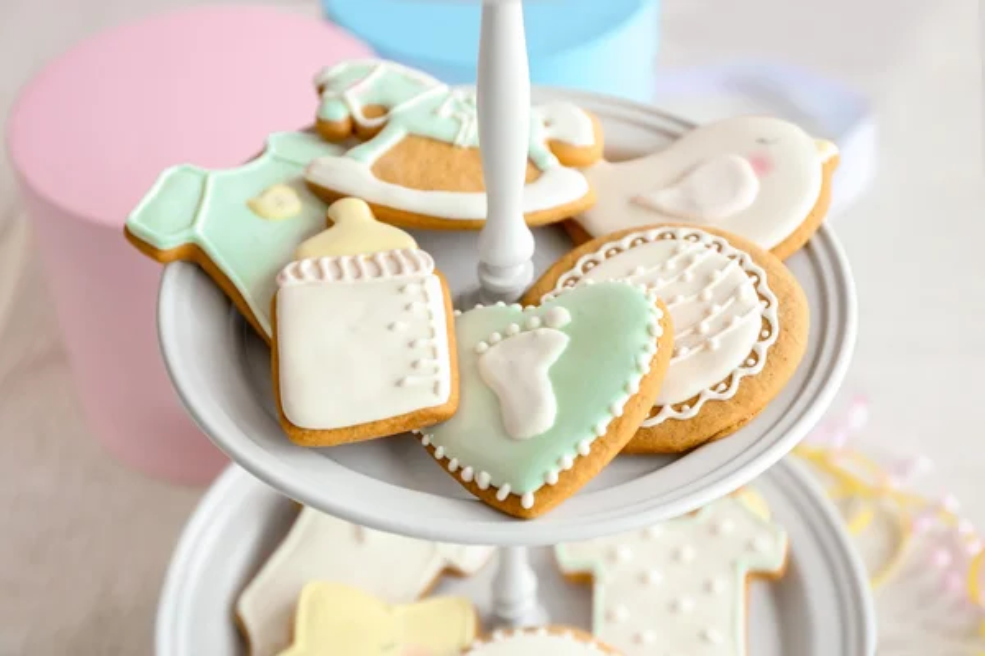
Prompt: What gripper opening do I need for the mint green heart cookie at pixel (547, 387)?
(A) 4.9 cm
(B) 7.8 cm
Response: B

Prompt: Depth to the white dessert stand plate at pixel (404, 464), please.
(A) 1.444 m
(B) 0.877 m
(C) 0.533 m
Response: C

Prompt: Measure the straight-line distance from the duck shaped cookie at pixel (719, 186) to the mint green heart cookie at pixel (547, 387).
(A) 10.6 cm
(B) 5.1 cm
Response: A

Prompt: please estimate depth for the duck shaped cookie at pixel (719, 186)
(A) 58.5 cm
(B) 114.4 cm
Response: A

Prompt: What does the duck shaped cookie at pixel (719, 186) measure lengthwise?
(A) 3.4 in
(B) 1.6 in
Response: A

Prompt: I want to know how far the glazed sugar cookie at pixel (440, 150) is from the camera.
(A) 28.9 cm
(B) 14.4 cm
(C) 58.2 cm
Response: C

